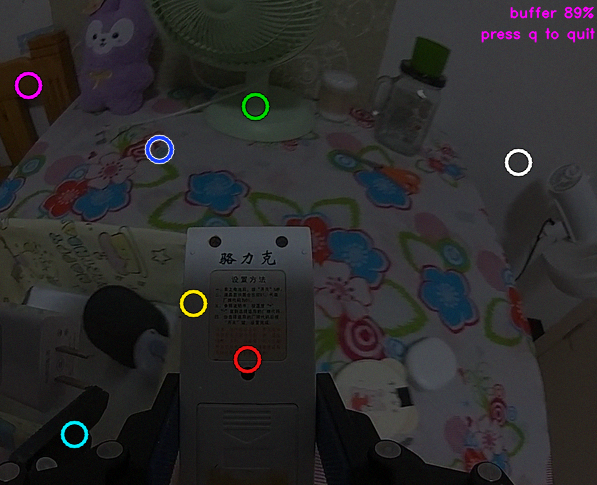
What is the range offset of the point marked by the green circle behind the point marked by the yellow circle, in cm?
39.8

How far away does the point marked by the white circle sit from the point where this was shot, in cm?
68.4

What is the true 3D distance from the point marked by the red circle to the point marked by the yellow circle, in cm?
2.5

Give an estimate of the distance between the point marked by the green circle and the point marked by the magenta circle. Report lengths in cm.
45.9

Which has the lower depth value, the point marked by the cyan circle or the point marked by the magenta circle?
point marked by the cyan circle

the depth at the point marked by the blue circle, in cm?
44.1

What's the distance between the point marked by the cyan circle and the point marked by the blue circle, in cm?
41.9

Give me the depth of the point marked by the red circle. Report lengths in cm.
10.2

